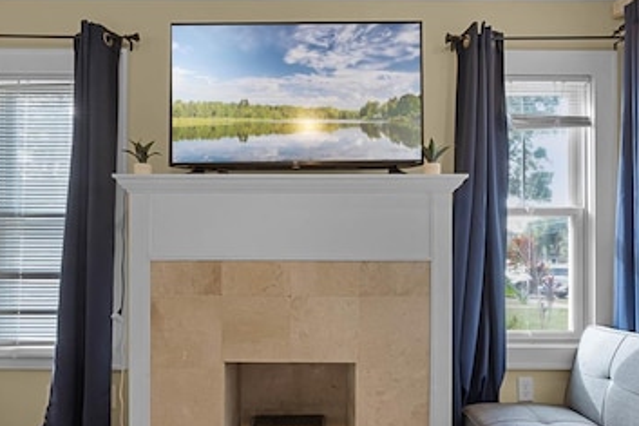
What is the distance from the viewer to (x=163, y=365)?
2.39 metres

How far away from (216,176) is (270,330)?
700 millimetres

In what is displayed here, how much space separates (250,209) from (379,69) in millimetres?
937

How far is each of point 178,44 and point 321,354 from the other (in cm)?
160

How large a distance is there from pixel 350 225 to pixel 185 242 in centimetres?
72

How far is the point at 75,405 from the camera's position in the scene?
8.43 ft

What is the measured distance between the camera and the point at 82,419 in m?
2.58

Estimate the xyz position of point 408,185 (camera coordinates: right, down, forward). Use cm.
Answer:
(38, -11, 245)

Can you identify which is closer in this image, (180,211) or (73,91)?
(180,211)

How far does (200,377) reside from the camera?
2.38 metres

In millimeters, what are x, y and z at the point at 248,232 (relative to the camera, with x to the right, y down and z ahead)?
(-306, 91, 2441)

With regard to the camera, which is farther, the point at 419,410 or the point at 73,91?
the point at 73,91

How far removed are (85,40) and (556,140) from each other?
2.39 m

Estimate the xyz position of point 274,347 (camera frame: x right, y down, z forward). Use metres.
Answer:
(-0.20, 0.58, 2.40)

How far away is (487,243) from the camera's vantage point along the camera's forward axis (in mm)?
2741

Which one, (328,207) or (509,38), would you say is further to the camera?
(509,38)

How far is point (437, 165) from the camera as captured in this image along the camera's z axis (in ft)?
8.34

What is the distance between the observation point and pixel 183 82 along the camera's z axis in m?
2.75

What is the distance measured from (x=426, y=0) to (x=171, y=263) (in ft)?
5.96

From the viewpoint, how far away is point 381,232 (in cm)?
245

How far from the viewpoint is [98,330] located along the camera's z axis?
2.59 metres
